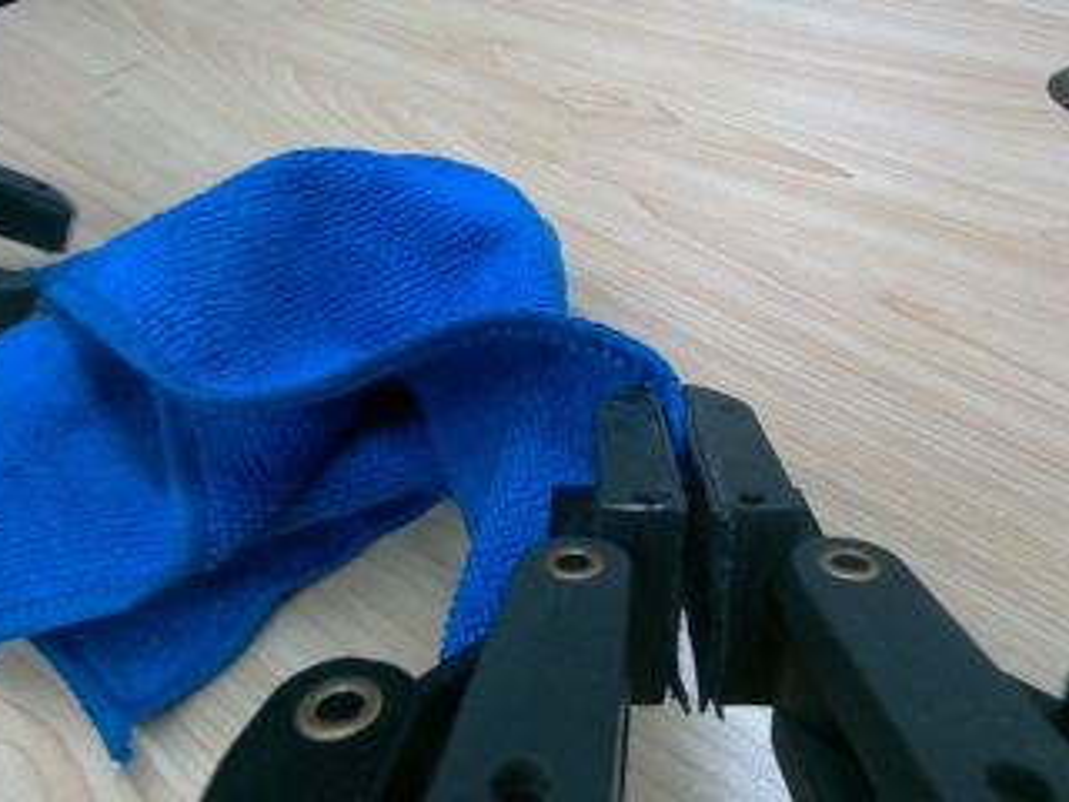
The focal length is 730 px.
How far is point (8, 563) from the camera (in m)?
0.15
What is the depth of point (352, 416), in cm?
17.1
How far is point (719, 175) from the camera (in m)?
0.26
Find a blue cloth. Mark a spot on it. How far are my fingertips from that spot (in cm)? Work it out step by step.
Where the fingertips would meet: at (660, 442), depth ≈ 11.2 cm
Blue cloth: at (305, 362), depth ≈ 15.7 cm
Ahead = object depth − fingertip depth = 15.7 − 11.2 = 4.5 cm
Right of the fingertips ≈ -7.3 cm
Down from the fingertips ≈ -1.5 cm
Straight-line distance = √(ahead² + right² + down²) = √(4.5² + (-7.3)² + (-1.5)²) = 8.7 cm
